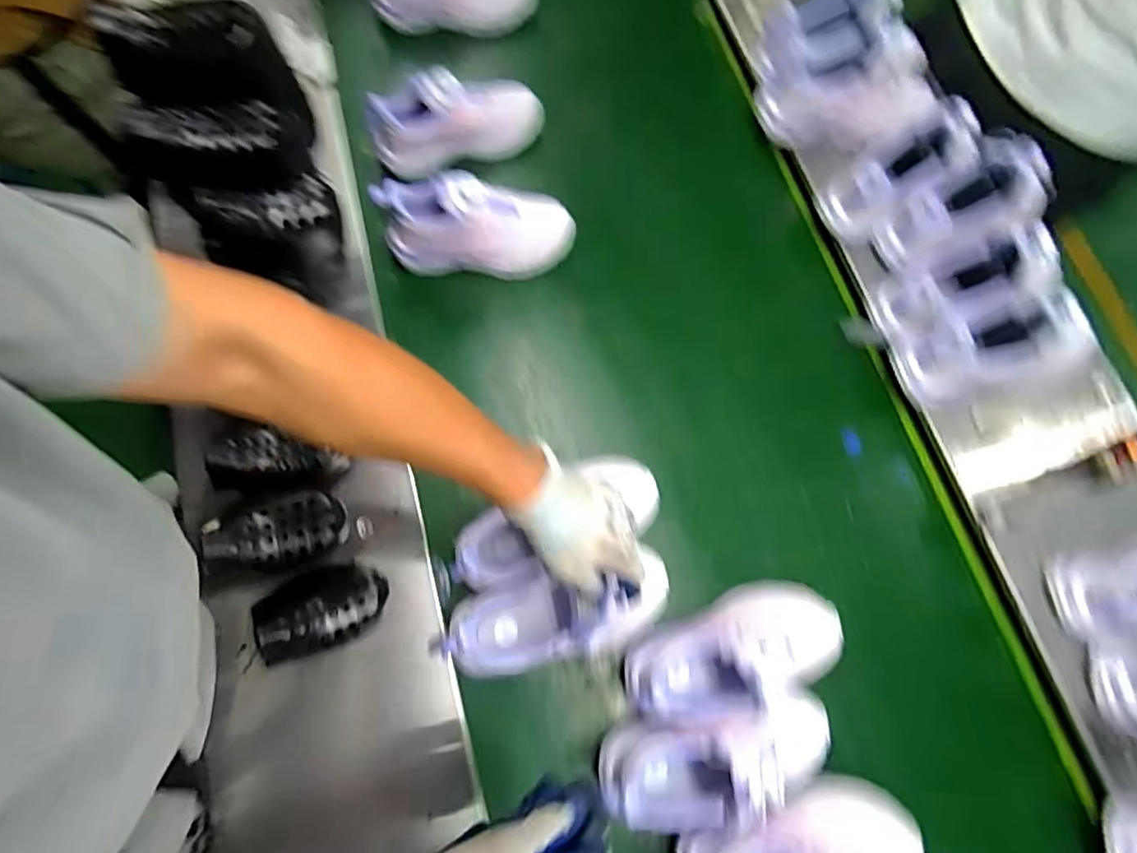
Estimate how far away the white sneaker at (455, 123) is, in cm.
74.9
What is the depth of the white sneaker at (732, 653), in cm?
54.3
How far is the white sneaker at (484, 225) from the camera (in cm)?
68.7
